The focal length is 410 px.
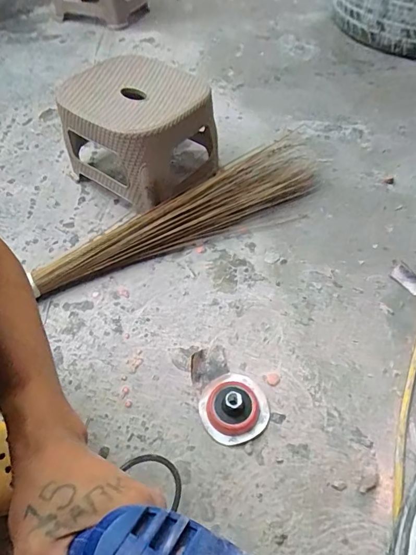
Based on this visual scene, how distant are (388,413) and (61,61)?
1218 mm

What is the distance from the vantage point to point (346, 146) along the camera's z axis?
0.934 metres

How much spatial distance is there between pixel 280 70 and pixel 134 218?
661 millimetres

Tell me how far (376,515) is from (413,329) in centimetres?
27.7

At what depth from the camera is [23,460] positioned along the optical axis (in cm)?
25.7

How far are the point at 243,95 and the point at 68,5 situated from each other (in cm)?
70.5

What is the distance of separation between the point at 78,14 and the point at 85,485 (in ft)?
4.757

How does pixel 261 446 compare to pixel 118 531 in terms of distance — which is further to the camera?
pixel 261 446

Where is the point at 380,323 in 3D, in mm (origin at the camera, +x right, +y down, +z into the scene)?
(270, 72, 637)

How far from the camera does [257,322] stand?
639mm

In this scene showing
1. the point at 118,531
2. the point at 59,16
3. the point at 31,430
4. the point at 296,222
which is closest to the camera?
the point at 118,531

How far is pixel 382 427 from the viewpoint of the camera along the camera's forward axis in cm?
53.8

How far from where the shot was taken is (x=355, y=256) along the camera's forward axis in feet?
2.381

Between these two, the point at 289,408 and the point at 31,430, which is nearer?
the point at 31,430

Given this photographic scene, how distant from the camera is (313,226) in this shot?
763 millimetres

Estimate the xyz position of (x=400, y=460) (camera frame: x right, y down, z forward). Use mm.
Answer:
(243, 231, 512)

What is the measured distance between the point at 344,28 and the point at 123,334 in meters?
1.124

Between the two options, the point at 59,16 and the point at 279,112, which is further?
the point at 59,16

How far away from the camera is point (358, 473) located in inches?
19.86

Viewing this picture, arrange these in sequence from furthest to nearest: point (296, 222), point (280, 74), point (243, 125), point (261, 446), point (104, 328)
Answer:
point (280, 74) → point (243, 125) → point (296, 222) → point (104, 328) → point (261, 446)

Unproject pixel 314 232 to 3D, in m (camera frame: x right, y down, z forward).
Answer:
(0.198, -0.084, 0.754)

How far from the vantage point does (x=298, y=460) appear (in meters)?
0.517

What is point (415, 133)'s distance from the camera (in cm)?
96.9
